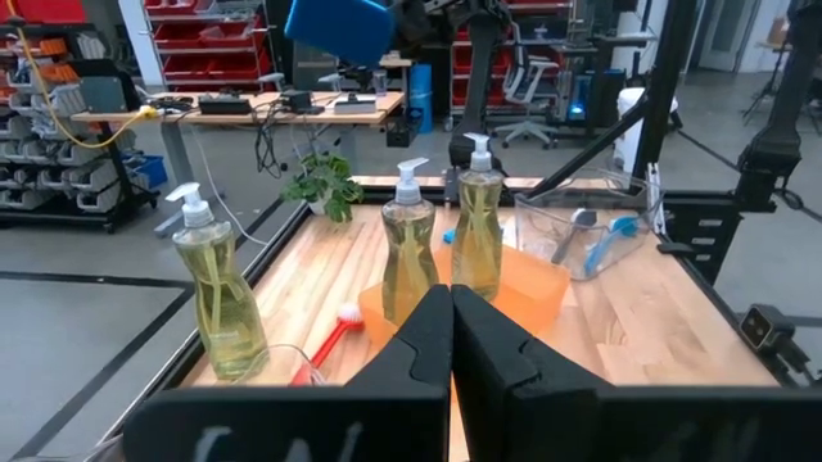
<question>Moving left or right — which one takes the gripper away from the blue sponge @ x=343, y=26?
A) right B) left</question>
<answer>A</answer>
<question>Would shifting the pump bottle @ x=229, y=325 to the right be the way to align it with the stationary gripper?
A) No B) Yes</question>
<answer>B</answer>
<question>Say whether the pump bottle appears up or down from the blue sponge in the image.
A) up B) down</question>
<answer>B</answer>
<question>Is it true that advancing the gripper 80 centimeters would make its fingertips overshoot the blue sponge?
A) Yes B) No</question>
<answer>A</answer>
